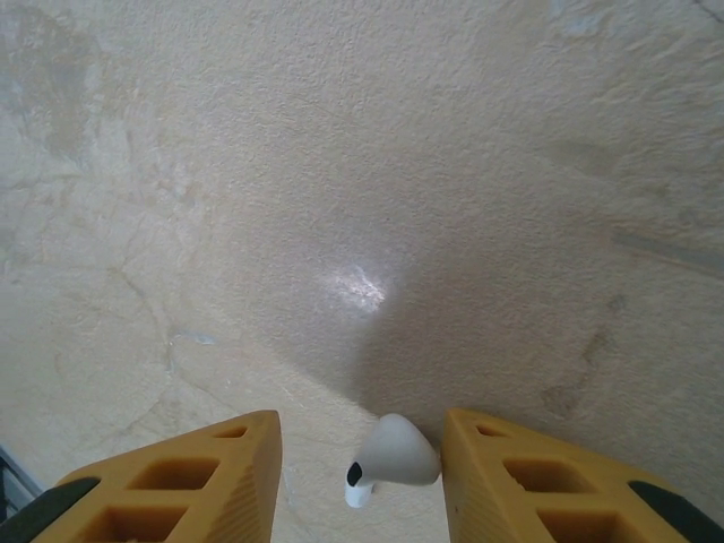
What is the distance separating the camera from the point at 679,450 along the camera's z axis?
73mm

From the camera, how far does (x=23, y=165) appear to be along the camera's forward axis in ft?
0.522

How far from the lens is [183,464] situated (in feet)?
0.238

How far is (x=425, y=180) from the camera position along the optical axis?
84 mm

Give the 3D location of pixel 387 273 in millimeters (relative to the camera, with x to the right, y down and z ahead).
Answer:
(6, 1, 93)

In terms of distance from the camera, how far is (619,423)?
0.077 m

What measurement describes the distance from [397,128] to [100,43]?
0.095 meters

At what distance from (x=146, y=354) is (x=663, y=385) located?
14.2cm

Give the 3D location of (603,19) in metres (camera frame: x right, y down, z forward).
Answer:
(0.036, -0.037, 0.065)

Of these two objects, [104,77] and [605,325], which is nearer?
[605,325]

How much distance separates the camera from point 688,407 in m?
0.071

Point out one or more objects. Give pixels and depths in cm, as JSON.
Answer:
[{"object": "small white stemmed earbud", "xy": [390, 458], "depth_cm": 9.3}]

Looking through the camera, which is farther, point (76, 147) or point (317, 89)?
point (76, 147)

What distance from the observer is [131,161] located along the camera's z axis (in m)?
0.127

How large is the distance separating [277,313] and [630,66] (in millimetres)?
87

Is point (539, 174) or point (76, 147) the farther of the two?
point (76, 147)

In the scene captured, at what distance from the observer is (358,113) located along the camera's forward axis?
88mm
